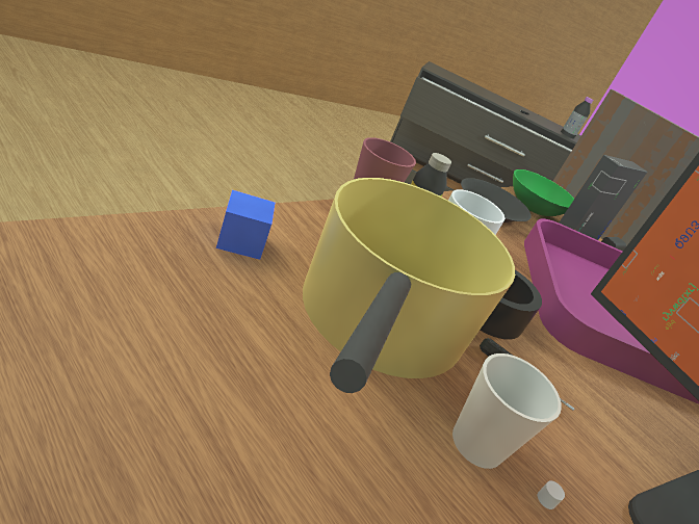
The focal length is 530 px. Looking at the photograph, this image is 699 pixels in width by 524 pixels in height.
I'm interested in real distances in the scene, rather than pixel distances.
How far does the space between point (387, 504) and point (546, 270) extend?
1.535ft

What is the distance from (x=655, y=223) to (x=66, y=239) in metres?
0.586

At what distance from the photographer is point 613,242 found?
0.976 metres

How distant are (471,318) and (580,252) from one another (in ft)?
1.762

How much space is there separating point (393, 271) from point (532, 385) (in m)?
0.164

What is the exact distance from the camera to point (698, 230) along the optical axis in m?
0.497

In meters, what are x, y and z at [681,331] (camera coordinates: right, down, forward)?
(0.334, 0.070, 0.507)

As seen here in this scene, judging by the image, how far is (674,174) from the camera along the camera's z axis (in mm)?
1073

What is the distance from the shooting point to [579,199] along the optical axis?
0.952 meters

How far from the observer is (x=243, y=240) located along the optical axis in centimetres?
58.0

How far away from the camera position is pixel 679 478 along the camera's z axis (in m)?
0.525

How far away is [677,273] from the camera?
1.682 feet

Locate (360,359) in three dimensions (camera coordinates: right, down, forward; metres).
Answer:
(0.007, 0.056, 0.303)

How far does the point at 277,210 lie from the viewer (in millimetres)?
693

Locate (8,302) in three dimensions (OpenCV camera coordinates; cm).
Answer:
(-26.6, 3.1, 43.7)

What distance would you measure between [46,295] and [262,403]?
199mm

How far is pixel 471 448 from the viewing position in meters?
0.454
